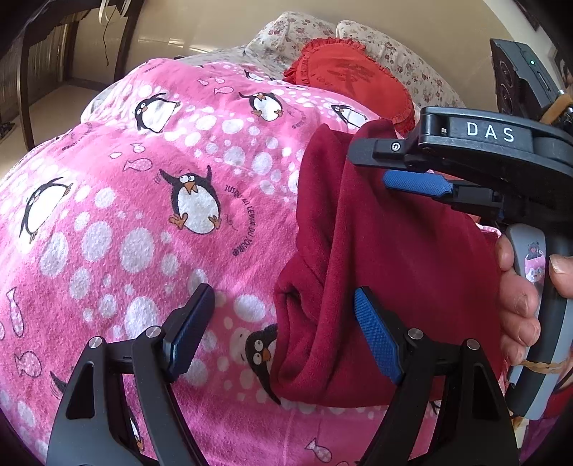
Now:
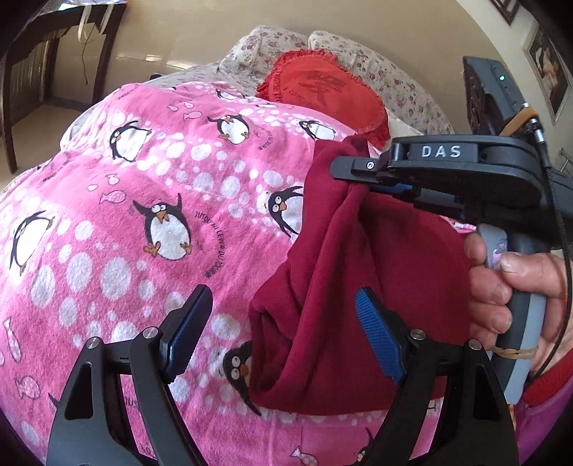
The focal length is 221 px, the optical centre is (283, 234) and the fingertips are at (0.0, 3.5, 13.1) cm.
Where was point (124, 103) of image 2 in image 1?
[151, 76]
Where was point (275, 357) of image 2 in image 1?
[298, 343]
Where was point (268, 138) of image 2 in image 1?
[302, 118]
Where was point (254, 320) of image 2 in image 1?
[279, 304]
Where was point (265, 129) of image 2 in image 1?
[298, 109]
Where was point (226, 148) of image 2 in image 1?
[259, 124]
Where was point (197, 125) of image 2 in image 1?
[229, 100]
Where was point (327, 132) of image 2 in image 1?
[359, 118]
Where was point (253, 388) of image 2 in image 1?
[274, 376]
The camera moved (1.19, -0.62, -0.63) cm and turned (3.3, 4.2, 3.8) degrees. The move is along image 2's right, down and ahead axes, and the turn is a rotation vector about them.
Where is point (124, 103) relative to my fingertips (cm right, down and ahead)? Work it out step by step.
In image 1: (151, 76)
Lens distortion: too large to triangulate
Depth: about 17.1 cm
Right of the camera: about -18.3 cm
Down from the camera: about -15.1 cm
Offset = (right, down, depth) - fingertips = (-18.3, -15.1, 17.1) - (0.0, 3.5, 13.1) = (-18.3, -18.6, 4.0) cm
Between the fingers? no
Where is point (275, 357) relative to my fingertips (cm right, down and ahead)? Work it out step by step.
In image 1: (298, 343)
Lens distortion: too large to triangulate
Depth: about 12.1 cm
Right of the camera: about -0.5 cm
Down from the camera: about 7.5 cm
Offset = (right, down, depth) - fingertips = (-0.5, 7.5, 12.1) - (0.0, 3.5, 13.1) = (-0.5, 4.0, -1.0) cm
Between the fingers? no
